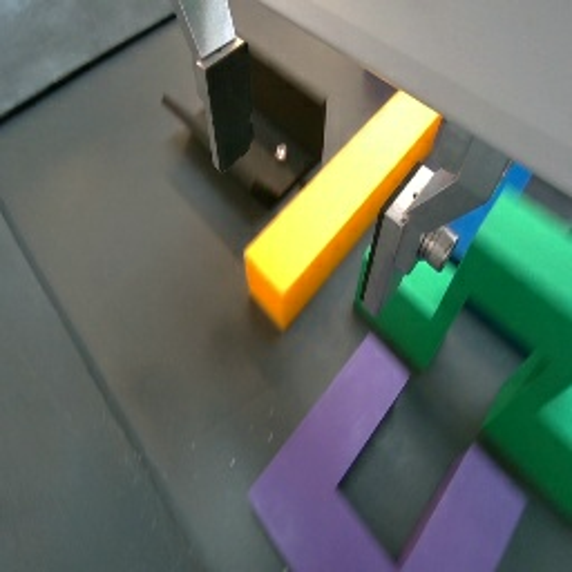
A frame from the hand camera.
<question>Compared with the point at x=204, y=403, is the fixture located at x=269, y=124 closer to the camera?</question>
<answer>no</answer>
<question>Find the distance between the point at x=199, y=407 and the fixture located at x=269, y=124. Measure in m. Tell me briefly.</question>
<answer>It's about 0.213 meters.</answer>
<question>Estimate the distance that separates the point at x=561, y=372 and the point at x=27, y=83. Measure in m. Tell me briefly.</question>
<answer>It comes to 0.483 meters.</answer>
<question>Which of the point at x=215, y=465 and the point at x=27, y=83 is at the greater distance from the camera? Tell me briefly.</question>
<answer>Farther: the point at x=27, y=83</answer>
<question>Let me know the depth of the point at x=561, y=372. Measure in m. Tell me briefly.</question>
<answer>Approximately 0.155 meters.</answer>
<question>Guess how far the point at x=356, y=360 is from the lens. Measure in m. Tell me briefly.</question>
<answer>I'd estimate 0.207 meters.</answer>
